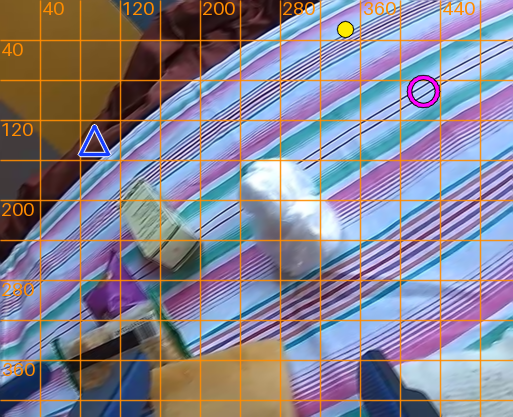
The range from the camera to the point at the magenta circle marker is 22.1 cm.
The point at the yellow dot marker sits 29.3 cm from the camera.
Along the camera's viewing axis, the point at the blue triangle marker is 40.9 cm out.
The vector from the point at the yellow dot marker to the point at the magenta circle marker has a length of 11.5 cm.
